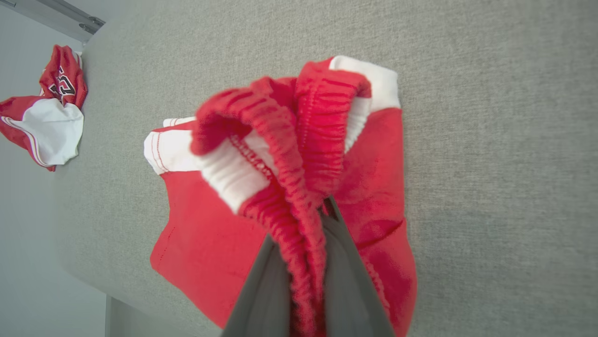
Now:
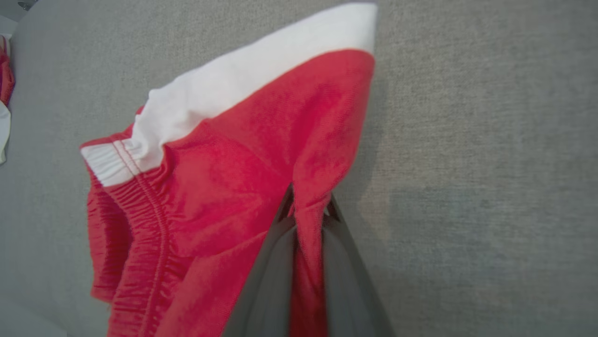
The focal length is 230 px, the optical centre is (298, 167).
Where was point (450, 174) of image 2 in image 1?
[432, 154]
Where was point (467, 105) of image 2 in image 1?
[445, 103]
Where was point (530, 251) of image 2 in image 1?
[493, 210]
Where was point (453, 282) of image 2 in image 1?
[435, 234]
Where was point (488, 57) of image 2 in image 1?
[461, 68]
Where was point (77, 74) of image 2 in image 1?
[145, 84]
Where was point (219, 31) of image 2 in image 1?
[261, 51]
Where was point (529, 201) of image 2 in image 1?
[491, 172]
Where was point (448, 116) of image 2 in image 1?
[431, 111]
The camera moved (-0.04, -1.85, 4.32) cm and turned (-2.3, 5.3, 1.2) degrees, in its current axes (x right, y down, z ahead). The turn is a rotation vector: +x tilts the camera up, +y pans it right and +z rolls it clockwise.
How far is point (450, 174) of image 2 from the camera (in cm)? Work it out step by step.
Same point in image 1: (432, 154)
Lens distortion: small
With the camera's turn undone = (432, 154) rotated by (2.3, -5.3, -1.2) degrees = (405, 143)
Disparity in x = 405 - 450 = -45 px
Pixels from centre = 405 - 298 = 107 px
Depth = (focal length * move right - pixels from centre * move ahead) / disparity = (230 * (-0.04) - 107 * 4.32) / (-45) = (-9.2 - 462.24) / (-45) = -471.44 / (-45) = 10.5 cm
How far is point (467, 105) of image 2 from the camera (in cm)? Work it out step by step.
Same point in image 1: (445, 103)
Lens distortion: small
With the camera's turn undone = (445, 103) rotated by (2.3, -5.3, -1.2) degrees = (417, 94)
Disparity in x = 417 - 467 = -50 px
Pixels from centre = 417 - 298 = 119 px
Depth = (focal length * move right - pixels from centre * move ahead) / disparity = (230 * (-0.04) - 119 * 4.32) / (-50) = (-9.2 - 514.08) / (-50) = -523.28 / (-50) = 10.5 cm
